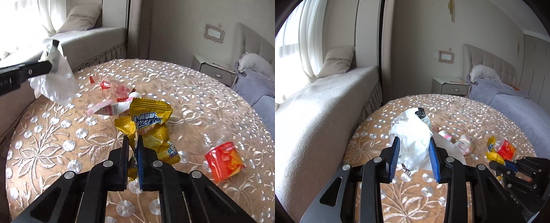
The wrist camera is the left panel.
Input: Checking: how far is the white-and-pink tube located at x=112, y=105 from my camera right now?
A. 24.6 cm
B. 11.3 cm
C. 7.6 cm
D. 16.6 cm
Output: A
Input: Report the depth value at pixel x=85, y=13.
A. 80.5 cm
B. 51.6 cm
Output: A
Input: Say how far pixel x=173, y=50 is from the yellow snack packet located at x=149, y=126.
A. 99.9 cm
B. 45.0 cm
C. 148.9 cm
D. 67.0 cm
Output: C
